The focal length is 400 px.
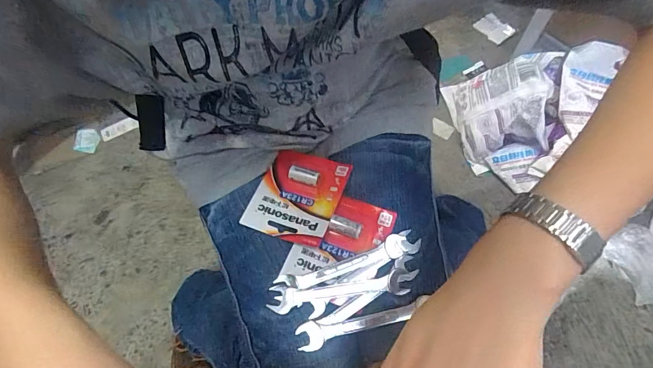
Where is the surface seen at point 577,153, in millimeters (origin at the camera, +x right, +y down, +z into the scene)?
(148, -18, 234)

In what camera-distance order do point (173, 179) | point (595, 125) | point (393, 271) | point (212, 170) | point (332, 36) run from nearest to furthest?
point (595, 125)
point (332, 36)
point (393, 271)
point (212, 170)
point (173, 179)

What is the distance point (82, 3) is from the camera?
9.74 inches

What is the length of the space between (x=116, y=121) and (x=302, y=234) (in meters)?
0.80

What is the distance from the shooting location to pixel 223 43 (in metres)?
0.31

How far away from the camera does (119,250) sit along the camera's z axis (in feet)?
2.92

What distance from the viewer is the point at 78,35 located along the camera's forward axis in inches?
11.79

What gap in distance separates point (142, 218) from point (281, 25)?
758mm

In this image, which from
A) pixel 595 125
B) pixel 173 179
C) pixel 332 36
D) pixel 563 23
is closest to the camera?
pixel 595 125

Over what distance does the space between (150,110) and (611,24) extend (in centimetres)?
107.4

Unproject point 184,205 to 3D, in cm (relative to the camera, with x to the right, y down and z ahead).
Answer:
(-32.1, 4.8, 89.9)

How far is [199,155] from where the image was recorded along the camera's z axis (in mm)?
465

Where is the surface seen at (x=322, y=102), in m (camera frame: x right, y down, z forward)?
(-0.004, -0.091, 0.444)

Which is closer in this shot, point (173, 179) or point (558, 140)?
point (558, 140)

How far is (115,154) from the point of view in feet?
3.22

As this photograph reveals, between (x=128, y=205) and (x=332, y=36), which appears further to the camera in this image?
(x=128, y=205)

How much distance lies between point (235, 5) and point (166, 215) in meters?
0.71

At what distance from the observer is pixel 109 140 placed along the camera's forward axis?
3.270ft

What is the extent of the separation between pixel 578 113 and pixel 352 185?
0.58m

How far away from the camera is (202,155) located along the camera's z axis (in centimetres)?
46.5

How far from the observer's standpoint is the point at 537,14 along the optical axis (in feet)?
2.72

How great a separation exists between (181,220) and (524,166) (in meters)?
0.75
